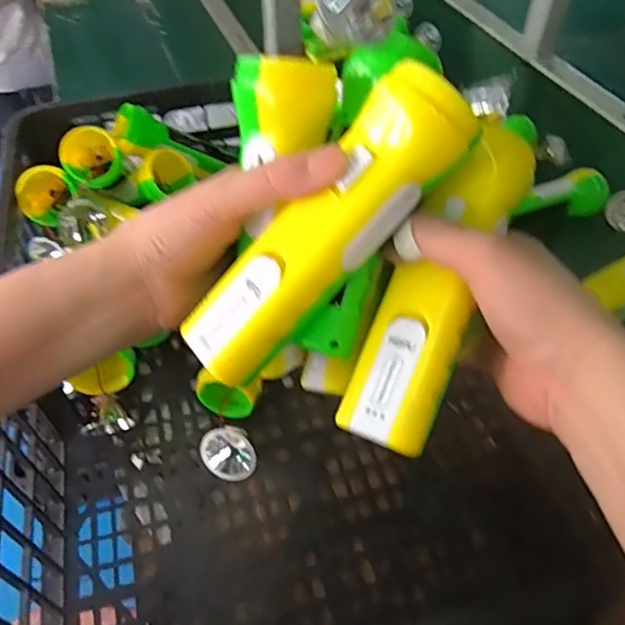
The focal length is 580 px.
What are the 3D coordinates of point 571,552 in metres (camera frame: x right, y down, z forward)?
(0.183, 0.169, 0.410)

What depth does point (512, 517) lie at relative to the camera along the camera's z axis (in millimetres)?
431

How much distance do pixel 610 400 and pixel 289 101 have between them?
0.19m

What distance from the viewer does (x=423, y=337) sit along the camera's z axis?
264mm

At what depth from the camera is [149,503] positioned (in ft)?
1.49

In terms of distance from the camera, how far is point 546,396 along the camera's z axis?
0.24 m

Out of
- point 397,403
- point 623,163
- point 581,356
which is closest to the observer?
point 581,356

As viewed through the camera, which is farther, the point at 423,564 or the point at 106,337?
the point at 423,564

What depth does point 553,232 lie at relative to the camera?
0.64 meters

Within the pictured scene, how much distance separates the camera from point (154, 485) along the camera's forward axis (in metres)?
0.46

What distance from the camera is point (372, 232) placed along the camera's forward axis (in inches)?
10.05

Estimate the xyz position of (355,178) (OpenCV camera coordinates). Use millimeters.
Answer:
(18, -57, 248)

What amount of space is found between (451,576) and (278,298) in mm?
274

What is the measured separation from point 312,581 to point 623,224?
49.5cm

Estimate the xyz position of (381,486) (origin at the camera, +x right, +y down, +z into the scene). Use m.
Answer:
(0.055, 0.137, 0.459)

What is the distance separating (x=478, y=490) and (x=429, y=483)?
37 millimetres

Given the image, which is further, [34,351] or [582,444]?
[34,351]

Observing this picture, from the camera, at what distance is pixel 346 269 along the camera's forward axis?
0.860 feet

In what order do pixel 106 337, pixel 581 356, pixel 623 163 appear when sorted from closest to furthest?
pixel 581 356 < pixel 106 337 < pixel 623 163

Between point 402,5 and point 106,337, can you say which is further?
point 402,5

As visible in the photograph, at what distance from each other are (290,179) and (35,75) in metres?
1.28

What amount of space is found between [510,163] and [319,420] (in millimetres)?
291

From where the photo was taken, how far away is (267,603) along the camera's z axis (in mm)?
406
